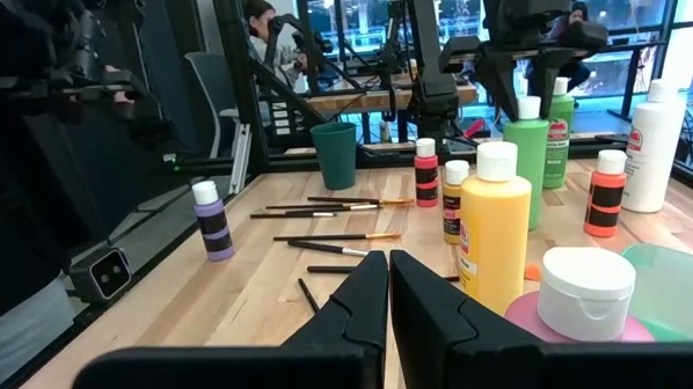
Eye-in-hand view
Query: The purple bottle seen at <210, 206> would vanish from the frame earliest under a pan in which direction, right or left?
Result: right
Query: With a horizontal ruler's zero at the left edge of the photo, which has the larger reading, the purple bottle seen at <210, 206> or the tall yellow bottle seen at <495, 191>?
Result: the tall yellow bottle
